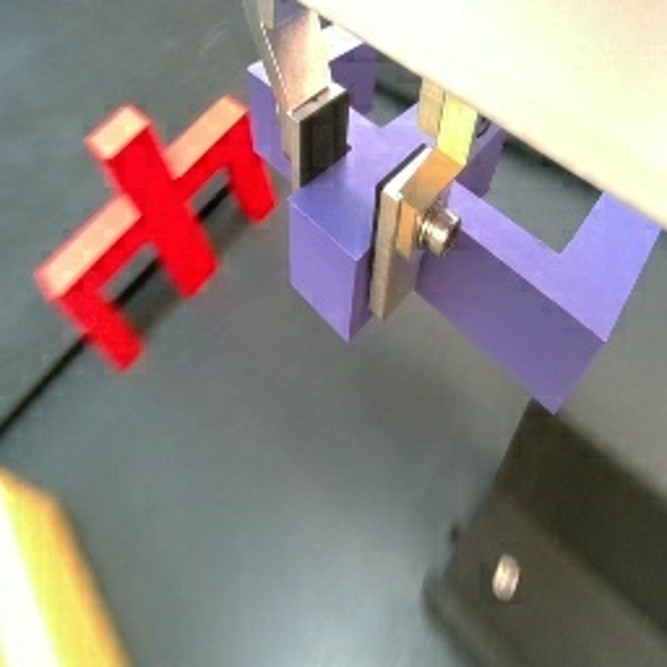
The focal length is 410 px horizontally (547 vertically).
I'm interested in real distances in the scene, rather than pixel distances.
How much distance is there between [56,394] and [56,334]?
0.111 ft

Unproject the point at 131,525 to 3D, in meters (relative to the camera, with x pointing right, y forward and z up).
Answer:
(-0.117, 0.245, -0.086)

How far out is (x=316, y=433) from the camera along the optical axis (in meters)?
0.245

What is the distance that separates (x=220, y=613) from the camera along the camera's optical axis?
21.3cm

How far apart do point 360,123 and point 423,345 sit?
117 mm

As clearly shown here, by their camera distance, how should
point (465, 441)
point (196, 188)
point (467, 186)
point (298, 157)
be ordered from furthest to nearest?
point (196, 188), point (465, 441), point (467, 186), point (298, 157)

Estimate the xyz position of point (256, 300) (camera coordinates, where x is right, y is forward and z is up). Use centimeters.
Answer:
(-5.0, 29.9, 2.0)

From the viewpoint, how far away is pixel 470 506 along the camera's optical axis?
0.687 ft

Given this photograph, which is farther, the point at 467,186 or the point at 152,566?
the point at 152,566

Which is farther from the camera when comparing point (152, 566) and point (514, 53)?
point (152, 566)

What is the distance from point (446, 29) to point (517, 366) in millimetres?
105

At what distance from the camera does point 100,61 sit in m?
0.314

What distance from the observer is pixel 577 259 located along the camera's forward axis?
141 mm

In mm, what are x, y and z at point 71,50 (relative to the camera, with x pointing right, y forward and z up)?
(-192, 306, 162)

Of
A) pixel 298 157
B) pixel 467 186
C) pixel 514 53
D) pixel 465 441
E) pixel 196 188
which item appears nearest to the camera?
pixel 514 53

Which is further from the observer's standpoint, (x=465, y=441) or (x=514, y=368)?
(x=465, y=441)

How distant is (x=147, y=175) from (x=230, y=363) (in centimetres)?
10.4

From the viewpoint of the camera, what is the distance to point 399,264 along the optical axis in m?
0.143

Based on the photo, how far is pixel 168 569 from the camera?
0.229 metres

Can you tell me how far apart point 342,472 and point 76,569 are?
15.7cm

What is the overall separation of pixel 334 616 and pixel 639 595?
0.132 m

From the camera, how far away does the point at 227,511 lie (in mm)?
236

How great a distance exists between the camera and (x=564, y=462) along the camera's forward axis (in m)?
0.181
